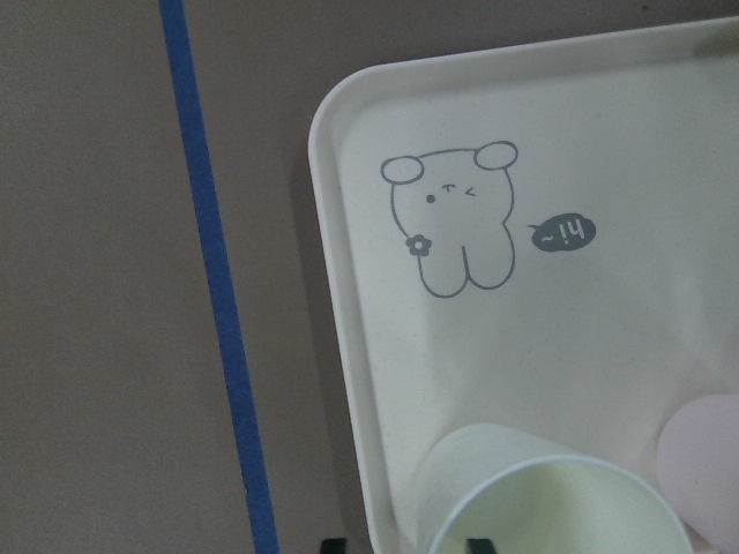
Relative to the camera, the surface at (x=520, y=34) sits at a depth of 9.4 inches.
Relative to the camera, the surface at (x=234, y=226) sits at a depth of 9.1 inches.
Relative to the camera, the surface at (x=125, y=72) sits at a depth of 9.1 inches.
Relative to the camera, the surface at (x=465, y=392) sits at a depth of 9.1 inches.
Relative to the camera, the surface at (x=552, y=40) sits at a depth of 9.4 inches.
